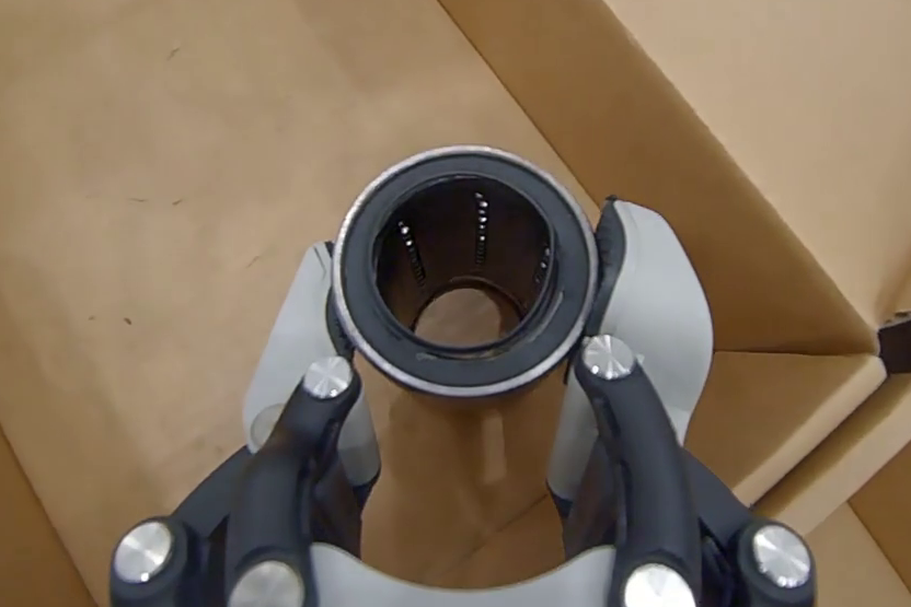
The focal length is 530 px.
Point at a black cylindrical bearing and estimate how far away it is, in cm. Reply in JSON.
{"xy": [463, 366], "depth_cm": 9.8}
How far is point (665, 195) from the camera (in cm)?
14.9
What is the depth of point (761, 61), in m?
0.137
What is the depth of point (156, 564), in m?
0.065
